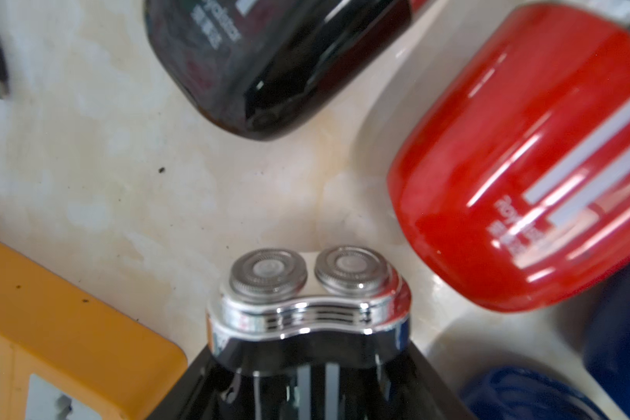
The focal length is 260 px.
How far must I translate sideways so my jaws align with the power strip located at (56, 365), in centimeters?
Left by 9.9 centimeters.

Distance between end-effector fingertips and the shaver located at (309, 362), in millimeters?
Approx. 33 millimeters.

